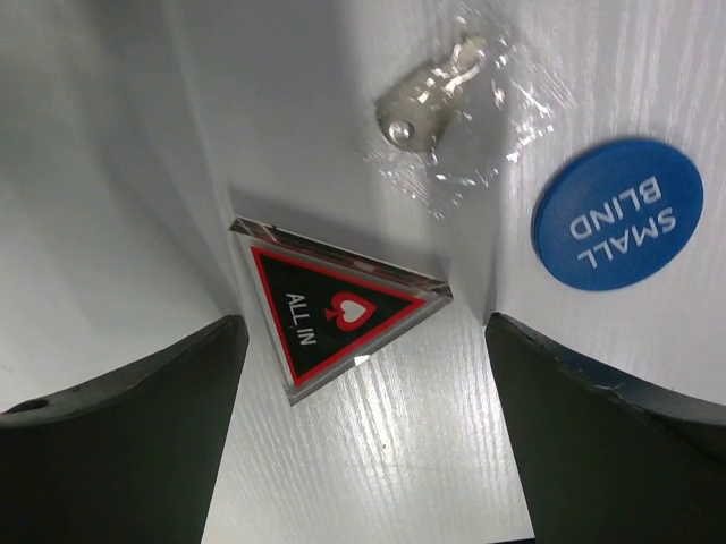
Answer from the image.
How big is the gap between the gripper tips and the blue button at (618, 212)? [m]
0.085 meters from the fingertips.
